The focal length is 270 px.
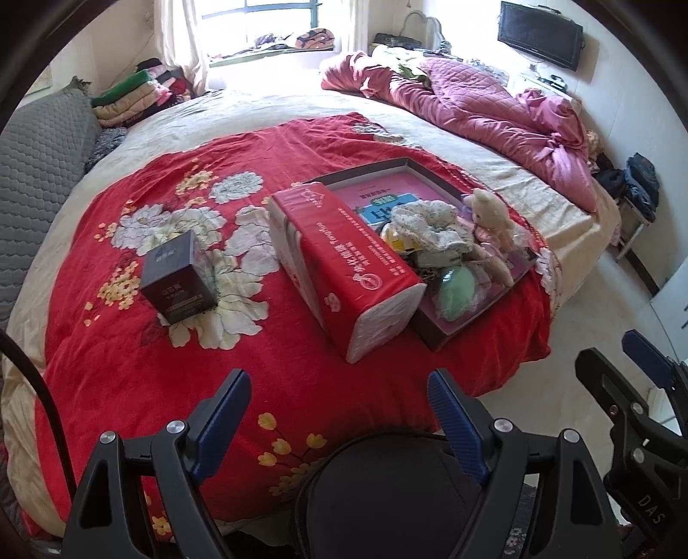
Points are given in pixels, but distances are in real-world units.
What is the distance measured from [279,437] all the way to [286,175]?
0.44 meters

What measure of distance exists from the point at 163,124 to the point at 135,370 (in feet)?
4.18

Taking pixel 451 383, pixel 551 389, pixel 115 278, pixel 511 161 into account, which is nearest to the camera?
pixel 451 383

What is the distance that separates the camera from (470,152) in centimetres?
57.5

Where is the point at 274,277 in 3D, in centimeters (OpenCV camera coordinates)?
(-7.9, -2.7, 30.6)

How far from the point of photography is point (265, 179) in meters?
0.45

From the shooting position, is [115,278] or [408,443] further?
[115,278]

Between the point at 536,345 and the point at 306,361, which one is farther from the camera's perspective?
the point at 536,345

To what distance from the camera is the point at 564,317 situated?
2.791 ft

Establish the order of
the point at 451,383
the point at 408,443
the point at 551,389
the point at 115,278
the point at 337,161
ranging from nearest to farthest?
the point at 451,383, the point at 408,443, the point at 115,278, the point at 337,161, the point at 551,389

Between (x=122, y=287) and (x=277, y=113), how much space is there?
2.523ft

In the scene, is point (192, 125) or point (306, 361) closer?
point (306, 361)

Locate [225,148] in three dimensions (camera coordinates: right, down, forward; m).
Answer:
(-0.287, -0.374, 0.528)

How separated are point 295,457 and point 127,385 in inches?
8.28

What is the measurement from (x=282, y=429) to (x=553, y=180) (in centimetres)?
85.0

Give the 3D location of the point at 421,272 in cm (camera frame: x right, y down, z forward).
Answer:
(8.5, -2.9, 27.1)

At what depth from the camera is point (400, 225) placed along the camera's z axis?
247 millimetres

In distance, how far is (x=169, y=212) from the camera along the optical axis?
0.41 meters

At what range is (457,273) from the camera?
26.5cm

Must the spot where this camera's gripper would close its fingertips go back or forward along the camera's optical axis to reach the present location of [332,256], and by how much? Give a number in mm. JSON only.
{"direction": "forward", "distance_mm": 88}

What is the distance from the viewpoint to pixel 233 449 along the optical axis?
0.666 ft

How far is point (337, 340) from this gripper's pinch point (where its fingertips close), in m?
0.11

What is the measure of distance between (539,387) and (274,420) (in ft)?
2.98

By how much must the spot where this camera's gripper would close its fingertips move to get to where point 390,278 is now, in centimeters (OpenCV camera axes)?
(3.9, -5.2, 7.8)

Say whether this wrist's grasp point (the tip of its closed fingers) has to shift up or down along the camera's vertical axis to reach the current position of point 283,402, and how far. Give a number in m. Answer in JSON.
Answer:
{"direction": "down", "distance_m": 0.061}

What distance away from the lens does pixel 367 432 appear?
9.40 inches

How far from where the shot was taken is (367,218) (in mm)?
372
